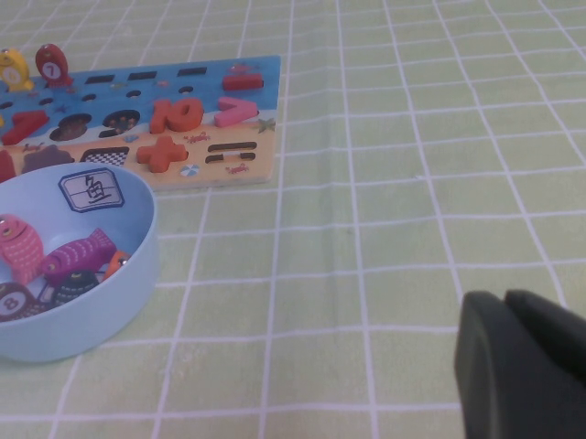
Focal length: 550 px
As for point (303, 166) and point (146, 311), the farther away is point (303, 166).
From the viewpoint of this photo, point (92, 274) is 304 mm away.
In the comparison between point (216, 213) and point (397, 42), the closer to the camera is point (216, 213).
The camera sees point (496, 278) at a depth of 287 mm.
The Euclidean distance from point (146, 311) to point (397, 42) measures 343 mm.
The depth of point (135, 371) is 269 mm.
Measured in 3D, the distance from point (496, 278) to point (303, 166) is 150 mm.
